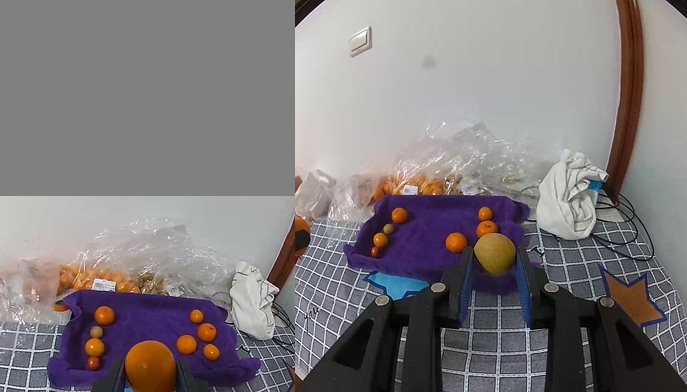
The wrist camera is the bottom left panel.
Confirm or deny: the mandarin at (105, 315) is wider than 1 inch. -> yes
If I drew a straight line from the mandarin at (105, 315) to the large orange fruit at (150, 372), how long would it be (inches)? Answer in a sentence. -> I'd say 11.5 inches.
